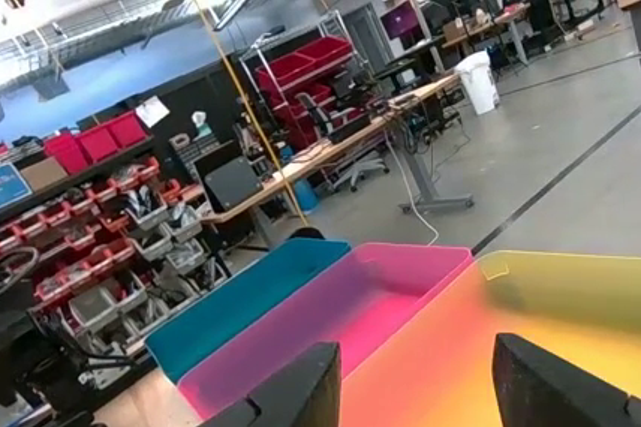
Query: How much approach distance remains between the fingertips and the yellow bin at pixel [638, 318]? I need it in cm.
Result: approximately 20.2 cm
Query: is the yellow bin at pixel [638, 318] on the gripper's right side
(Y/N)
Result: Y
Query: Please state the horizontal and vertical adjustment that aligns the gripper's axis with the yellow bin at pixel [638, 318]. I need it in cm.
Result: 17.5 cm to the right and 9.1 cm down
